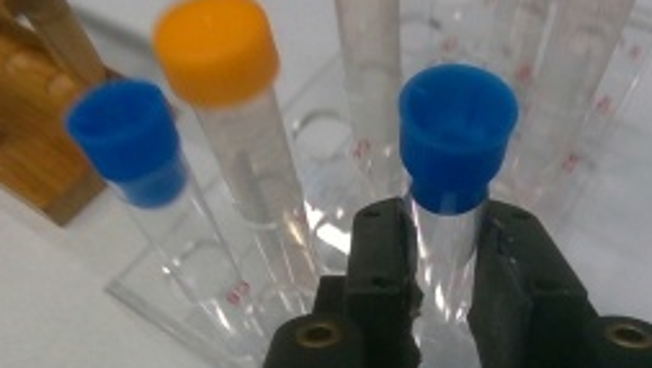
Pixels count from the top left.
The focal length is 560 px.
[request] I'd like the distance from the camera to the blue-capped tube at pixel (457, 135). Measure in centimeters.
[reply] 6.4 centimeters
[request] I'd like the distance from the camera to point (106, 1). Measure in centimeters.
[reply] 32.3 centimeters
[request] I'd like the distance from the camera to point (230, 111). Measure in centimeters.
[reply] 10.7 centimeters
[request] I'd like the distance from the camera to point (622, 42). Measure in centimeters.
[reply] 16.0 centimeters
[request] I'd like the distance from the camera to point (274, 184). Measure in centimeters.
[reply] 12.7 centimeters
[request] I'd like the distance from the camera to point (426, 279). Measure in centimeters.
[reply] 9.1 centimeters
